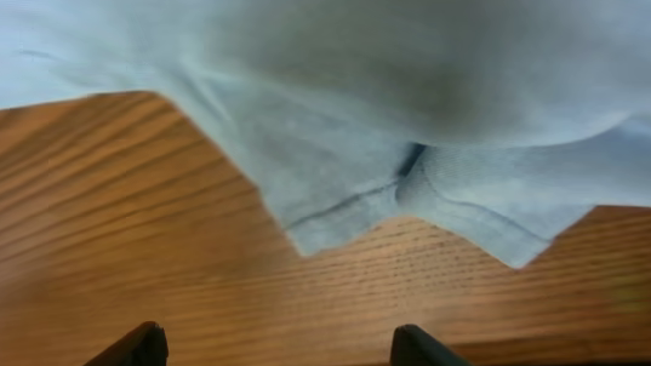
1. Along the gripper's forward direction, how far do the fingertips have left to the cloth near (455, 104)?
roughly 57 mm
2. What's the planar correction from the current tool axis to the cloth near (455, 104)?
right by 57 mm; up by 47 mm
